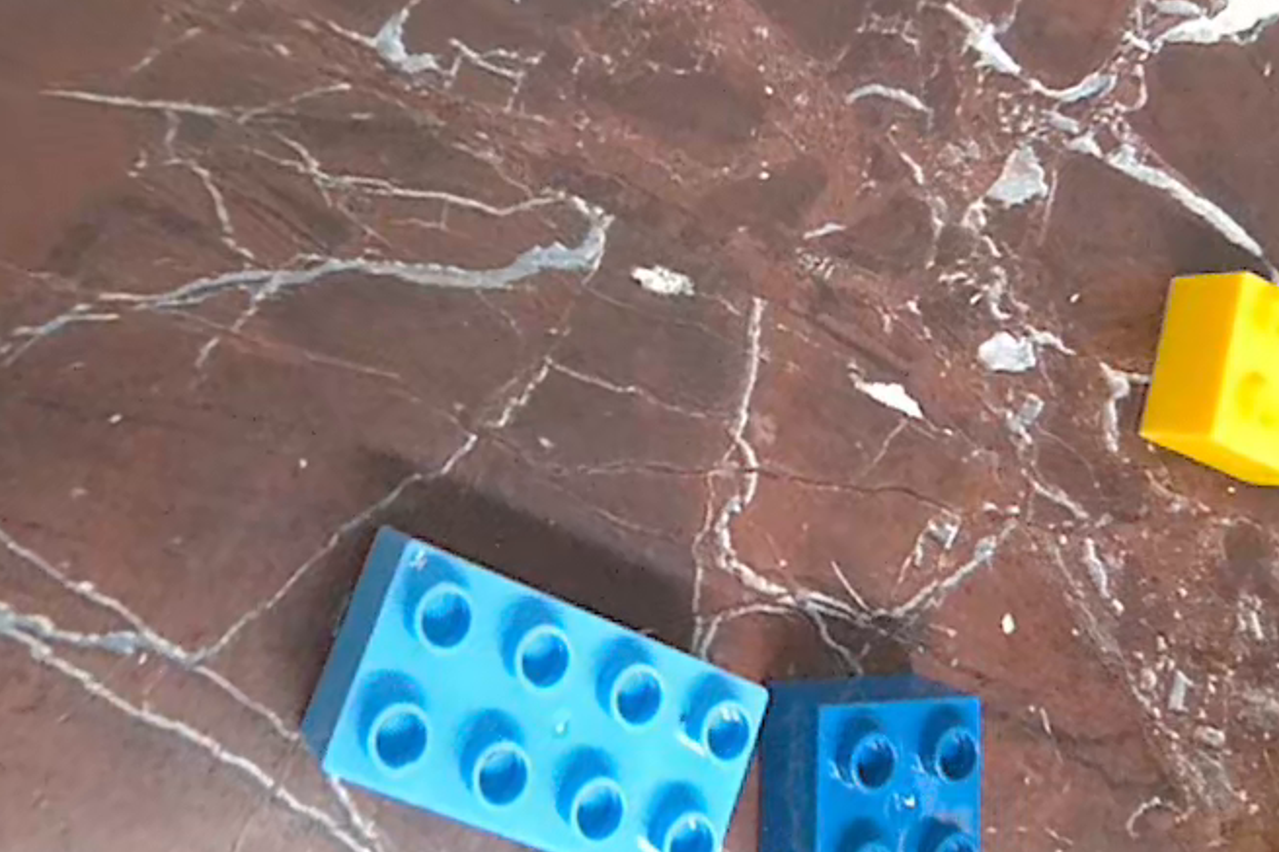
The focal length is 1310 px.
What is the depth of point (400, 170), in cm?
20.9
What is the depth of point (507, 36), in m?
0.217
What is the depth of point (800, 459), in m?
0.233
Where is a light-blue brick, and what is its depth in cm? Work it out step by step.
Position in the image: (502, 704)
Edges: (335, 644), (737, 795)
Apparent size = √((737 - 335)² + (795 - 644)²) = 429 px
Actual size ≈ 6.6 cm
Depth = focal length × actual size / apparent size = 1310 × 6.6 / 429 = 20.2 cm
